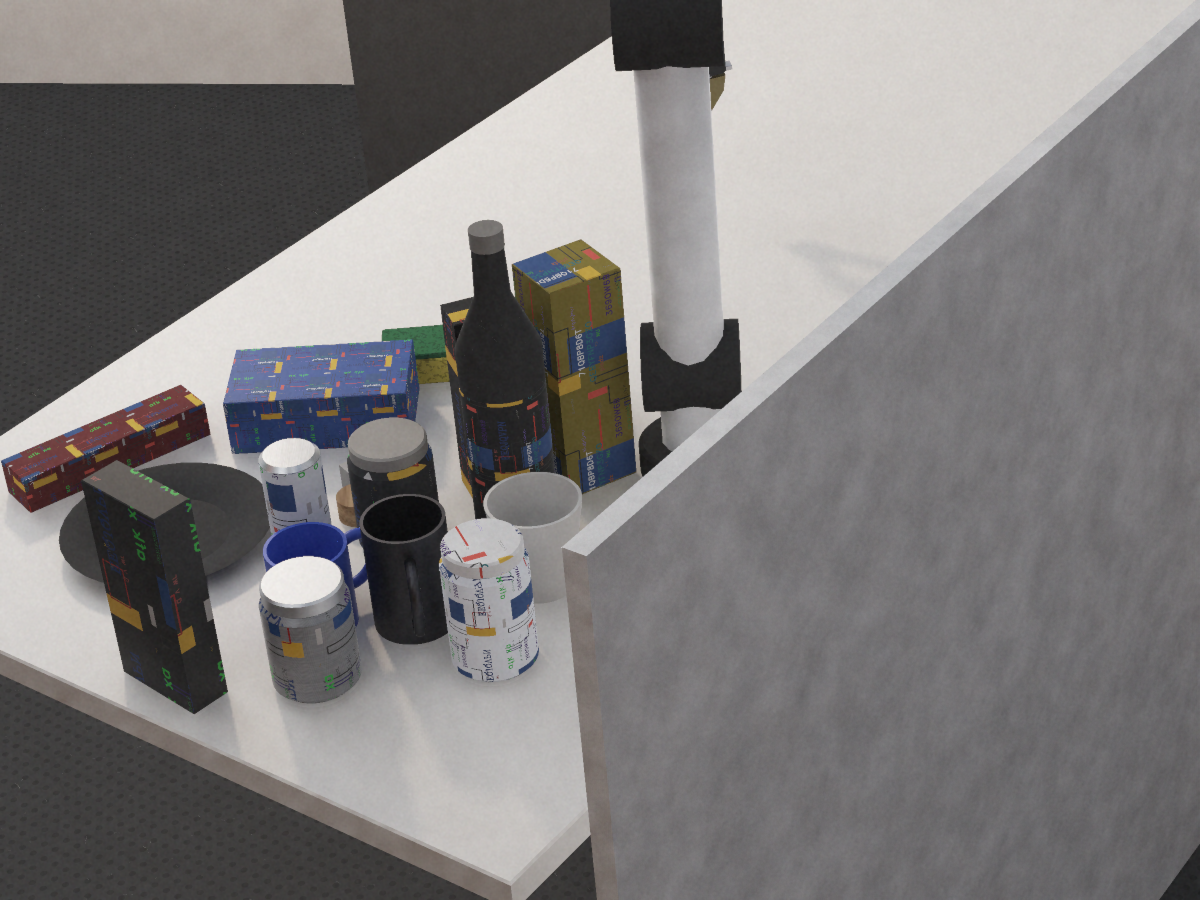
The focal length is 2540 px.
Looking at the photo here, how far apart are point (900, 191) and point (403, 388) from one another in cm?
67.3

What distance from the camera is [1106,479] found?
2.38m

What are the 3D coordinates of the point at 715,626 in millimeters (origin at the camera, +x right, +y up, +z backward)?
(83, -126, -1820)

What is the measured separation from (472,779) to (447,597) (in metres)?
0.16

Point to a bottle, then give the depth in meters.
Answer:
[500,374], 2.167 meters

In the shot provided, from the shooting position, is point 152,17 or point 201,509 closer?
point 201,509

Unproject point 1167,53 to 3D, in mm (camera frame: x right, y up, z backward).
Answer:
(496, 346, -2218)

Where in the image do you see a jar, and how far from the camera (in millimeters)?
(488,600), 2052 millimeters

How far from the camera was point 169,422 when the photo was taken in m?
2.42

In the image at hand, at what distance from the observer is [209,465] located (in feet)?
7.81

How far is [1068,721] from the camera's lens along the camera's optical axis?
8.134ft

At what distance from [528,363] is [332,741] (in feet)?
1.20

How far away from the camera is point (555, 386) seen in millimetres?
2258

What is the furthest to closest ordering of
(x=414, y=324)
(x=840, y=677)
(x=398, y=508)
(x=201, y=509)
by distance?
1. (x=414, y=324)
2. (x=201, y=509)
3. (x=398, y=508)
4. (x=840, y=677)

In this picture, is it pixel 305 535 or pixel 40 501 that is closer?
pixel 305 535

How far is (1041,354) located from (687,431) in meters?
0.33

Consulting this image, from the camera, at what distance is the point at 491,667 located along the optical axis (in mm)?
2089

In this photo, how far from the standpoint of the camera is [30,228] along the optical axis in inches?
175.79

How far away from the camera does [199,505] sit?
7.706ft
